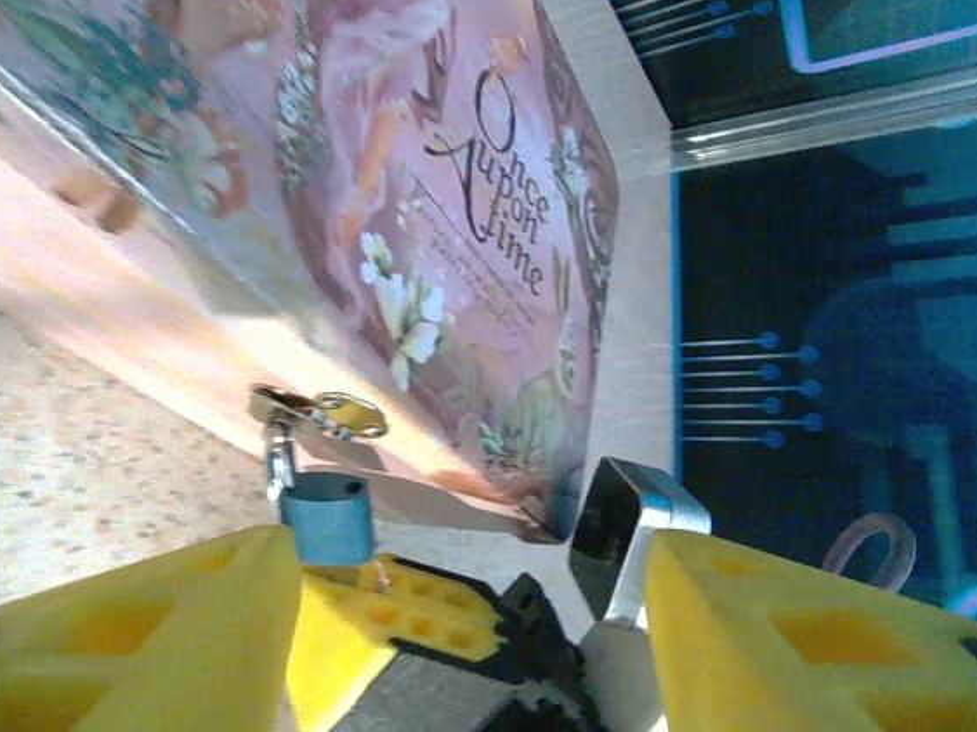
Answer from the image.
The horizontal offset in the image from the tool tip to the padlock seen at (x=327, y=517) is 3.7 centimetres left.
